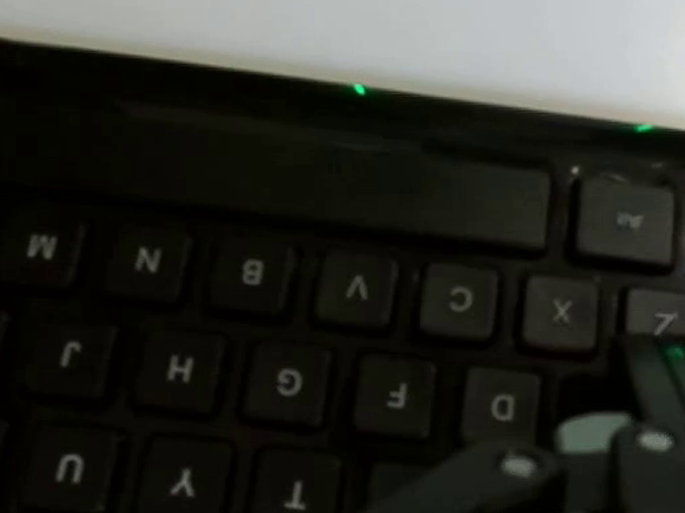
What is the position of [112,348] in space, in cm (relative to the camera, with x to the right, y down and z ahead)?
(-3.9, 1.6, 17.6)

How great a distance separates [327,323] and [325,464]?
0.025 m

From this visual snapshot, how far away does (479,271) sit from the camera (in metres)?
0.177

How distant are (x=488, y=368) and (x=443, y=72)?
7.0cm

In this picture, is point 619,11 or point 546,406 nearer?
point 546,406

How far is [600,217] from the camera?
0.591ft

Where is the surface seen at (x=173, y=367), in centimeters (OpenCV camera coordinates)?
(-2.9, 1.9, 17.4)

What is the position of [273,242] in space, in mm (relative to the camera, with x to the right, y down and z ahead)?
(-12, -2, 181)

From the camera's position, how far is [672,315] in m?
0.173

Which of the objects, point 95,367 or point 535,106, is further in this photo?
point 535,106

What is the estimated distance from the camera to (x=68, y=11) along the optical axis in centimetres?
21.7

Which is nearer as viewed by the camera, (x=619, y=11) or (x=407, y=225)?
(x=407, y=225)

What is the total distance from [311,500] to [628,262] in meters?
0.072

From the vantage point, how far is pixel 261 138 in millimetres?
189

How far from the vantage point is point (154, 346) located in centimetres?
17.6

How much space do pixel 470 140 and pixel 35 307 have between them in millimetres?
86

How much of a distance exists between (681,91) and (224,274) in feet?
0.343

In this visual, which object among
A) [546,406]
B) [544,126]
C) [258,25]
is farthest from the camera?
[258,25]

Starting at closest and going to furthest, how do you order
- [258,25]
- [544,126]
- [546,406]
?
[546,406] < [544,126] < [258,25]

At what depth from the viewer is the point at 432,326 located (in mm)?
174

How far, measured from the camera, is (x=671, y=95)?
0.669ft

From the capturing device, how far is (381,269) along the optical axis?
178 mm

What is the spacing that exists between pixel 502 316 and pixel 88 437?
0.244 ft
